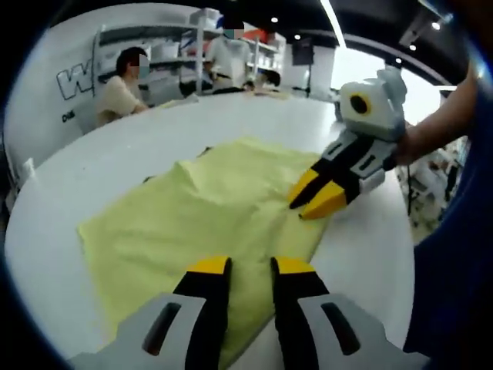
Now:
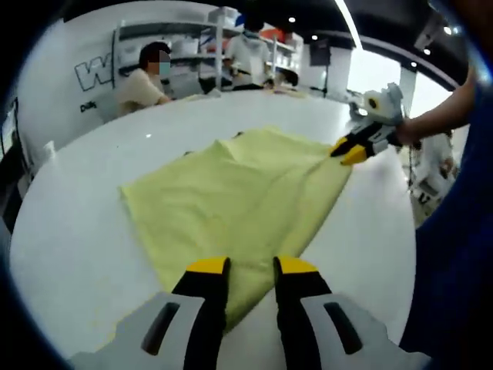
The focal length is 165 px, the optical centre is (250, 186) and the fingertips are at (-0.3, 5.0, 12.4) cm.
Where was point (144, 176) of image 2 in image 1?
[101, 211]
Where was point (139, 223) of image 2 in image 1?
[95, 267]
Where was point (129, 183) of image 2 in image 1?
[86, 219]
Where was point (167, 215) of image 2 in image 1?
[123, 257]
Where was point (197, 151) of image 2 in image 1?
[158, 175]
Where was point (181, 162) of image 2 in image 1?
[139, 191]
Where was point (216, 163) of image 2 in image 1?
[176, 190]
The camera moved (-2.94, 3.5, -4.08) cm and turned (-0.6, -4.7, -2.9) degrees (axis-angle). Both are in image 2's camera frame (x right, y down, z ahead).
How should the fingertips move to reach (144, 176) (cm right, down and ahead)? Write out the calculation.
In image 1: (101, 211)
Lens distortion: too large to triangulate
Depth by eye: about 20.8 cm
Right of the camera: about -15.8 cm
Down from the camera: about -1.4 cm
From the fingertips = (right, down, depth) - fingertips = (-15.8, -1.4, 20.8) - (-0.3, 5.0, 12.4) = (-15.5, -6.4, 8.4) cm
Between the fingers? no
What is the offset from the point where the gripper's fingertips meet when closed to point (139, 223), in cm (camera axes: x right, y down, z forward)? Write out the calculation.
In image 1: (95, 267)
Lens distortion: too large to triangulate
Depth by eye: about 14.6 cm
Right of the camera: about -12.0 cm
Down from the camera: about 4.0 cm
From the fingertips = (right, down, depth) - fingertips = (-12.0, 4.0, 14.6) - (-0.3, 5.0, 12.4) = (-11.7, -1.0, 2.2) cm
Between the fingers? no
